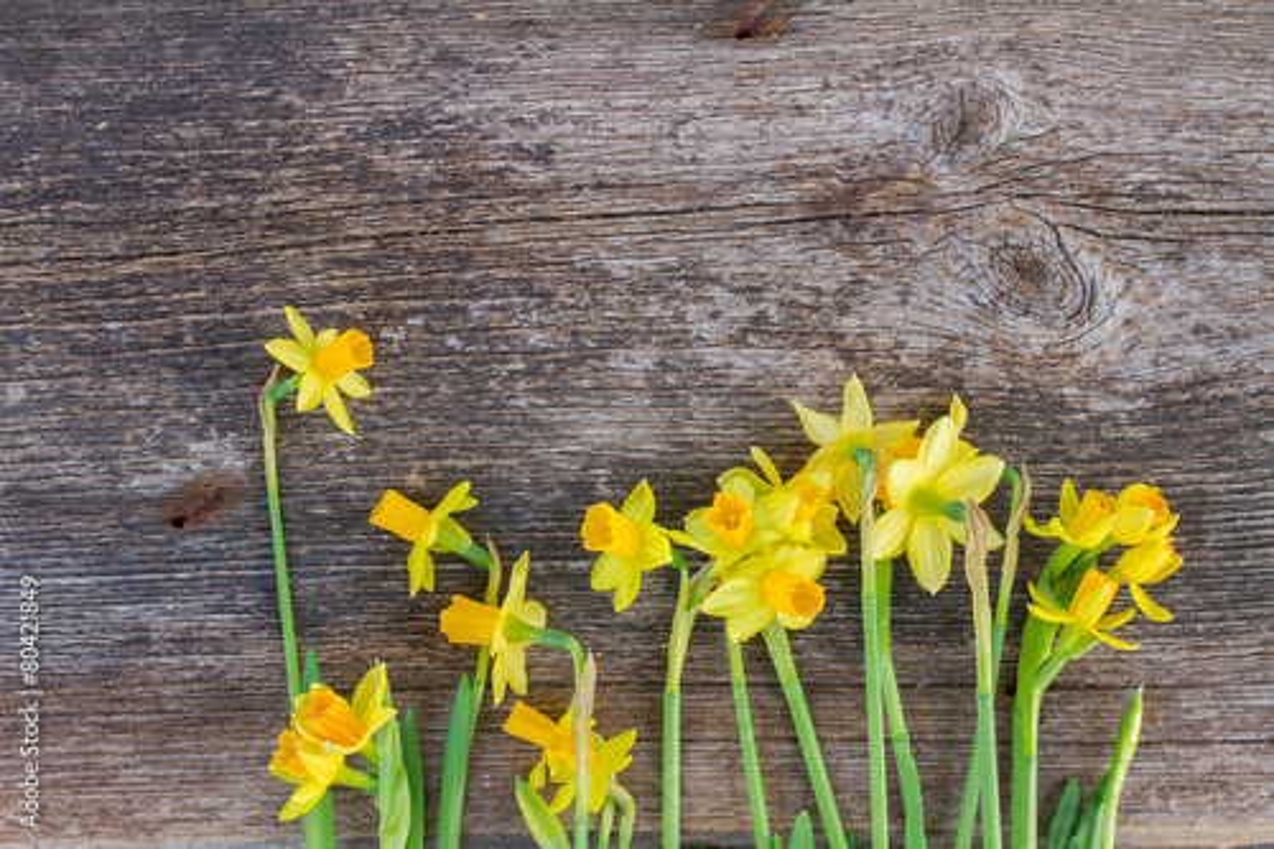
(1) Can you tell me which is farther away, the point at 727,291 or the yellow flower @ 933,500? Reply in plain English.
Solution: Seen from the camera, of the point at 727,291 and the yellow flower @ 933,500 the further one is the point at 727,291.
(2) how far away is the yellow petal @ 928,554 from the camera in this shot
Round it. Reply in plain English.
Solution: The range from the camera to the yellow petal @ 928,554 is 29 cm.
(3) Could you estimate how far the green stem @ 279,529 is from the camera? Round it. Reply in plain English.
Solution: The depth at the green stem @ 279,529 is 33 cm.
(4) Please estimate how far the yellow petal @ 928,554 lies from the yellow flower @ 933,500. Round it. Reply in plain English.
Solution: Taking depth into account, the yellow petal @ 928,554 and the yellow flower @ 933,500 are 2 cm apart.
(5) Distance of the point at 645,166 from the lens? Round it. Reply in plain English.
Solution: The z-distance from the camera to the point at 645,166 is 34 cm.
